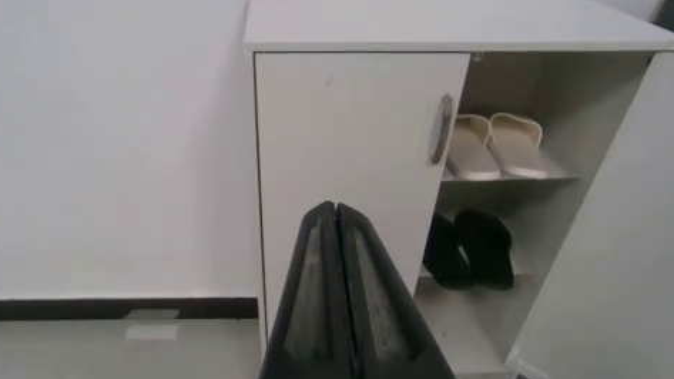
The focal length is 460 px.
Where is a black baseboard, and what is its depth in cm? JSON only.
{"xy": [89, 308], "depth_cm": 109.6}
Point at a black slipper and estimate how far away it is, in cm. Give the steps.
Pixel: (485, 237)
Opposite edges: (468, 256), (511, 240)
Size in pixels = √((511 − 468)² + (256 − 240)²) = 46 px
Real size ≈ 8.7 cm
Depth = focal length × real size ÷ size in pixels = 460 × 8.7 ÷ 46 = 87.0 cm
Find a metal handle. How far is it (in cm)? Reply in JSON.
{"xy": [446, 99], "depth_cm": 51.8}
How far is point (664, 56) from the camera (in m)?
0.520
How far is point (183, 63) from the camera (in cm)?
76.1
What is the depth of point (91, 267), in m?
1.029
